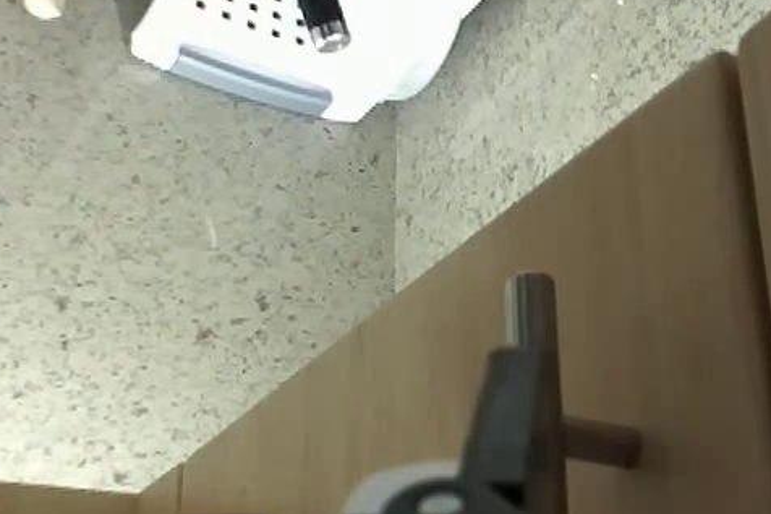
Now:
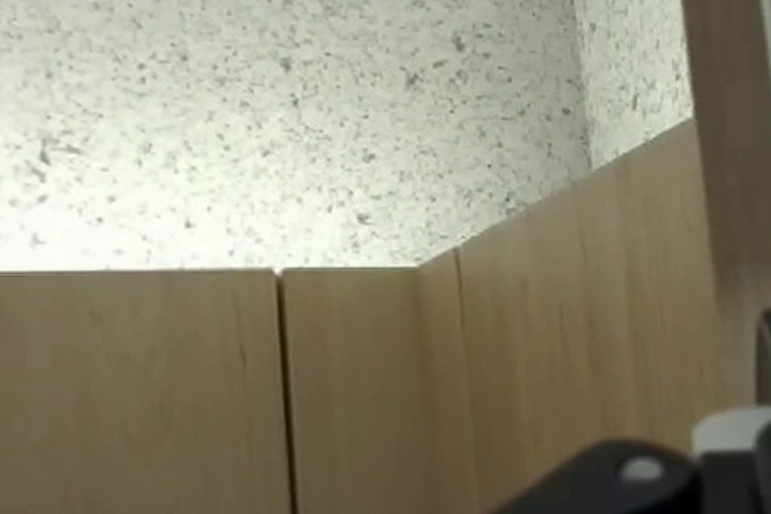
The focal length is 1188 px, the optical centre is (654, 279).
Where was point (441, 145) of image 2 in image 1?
[226, 405]
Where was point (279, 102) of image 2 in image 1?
[45, 342]
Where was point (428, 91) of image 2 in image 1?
[220, 348]
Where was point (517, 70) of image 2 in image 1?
[324, 336]
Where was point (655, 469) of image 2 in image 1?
on the gripper
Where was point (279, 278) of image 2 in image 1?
out of view
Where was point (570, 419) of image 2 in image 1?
out of view
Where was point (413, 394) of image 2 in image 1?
out of view
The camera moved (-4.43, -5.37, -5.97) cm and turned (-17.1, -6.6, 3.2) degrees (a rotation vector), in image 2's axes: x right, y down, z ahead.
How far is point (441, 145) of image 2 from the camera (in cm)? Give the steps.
In image 1: (226, 405)
Lens distortion: small
Corrected for the turn = (226, 405) rotated by (17.1, 6.6, -3.2) degrees = (370, 68)
Parallax in y = 68 - 145 = -77 px
Pixels from centre = 68 - 279 = -211 px
Depth = (focal length * move down - pixels from centre * move ahead) / parallax = (1188 * (-5.37) - (-211) * (-5.97)) / (-77) = (-6379.56 - 1259.67) / (-77) = -7639.23 / (-77) = 99.2 cm
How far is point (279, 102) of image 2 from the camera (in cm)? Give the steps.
In image 1: (45, 342)
Lens distortion: small
Corrected for the turn = (45, 342) rotated by (17.1, 6.6, -3.2) degrees = (192, 17)
Parallax in x = 192 - 279 = -87 px
Pixels from centre = 192 - 654 = -462 px
Depth = (focal length * move right - pixels from centre * move ahead) / parallax = (1188 * (-4.43) - (-462) * (-5.97)) / (-87) = (-5262.84 - 2758.14) / (-87) = -8020.98 / (-87) = 92.2 cm
